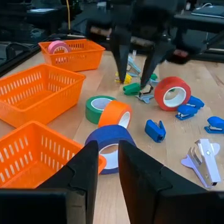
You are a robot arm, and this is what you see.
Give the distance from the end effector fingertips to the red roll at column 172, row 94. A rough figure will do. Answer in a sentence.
Measured at the fingertips, my distance to the red roll at column 172, row 94 is 12 inches.
